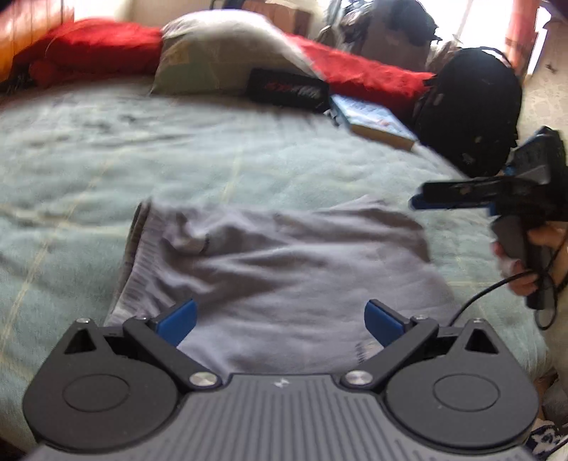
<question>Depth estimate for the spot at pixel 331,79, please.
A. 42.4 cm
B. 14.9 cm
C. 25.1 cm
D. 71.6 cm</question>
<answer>D</answer>
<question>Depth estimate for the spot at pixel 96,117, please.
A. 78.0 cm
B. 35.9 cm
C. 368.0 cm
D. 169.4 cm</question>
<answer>B</answer>
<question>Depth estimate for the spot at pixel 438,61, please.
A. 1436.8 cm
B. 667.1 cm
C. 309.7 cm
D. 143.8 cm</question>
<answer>D</answer>
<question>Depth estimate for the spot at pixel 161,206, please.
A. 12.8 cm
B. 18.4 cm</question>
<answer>B</answer>
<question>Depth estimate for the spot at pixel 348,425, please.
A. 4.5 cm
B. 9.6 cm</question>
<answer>A</answer>
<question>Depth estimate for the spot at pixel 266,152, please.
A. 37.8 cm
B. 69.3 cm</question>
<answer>A</answer>
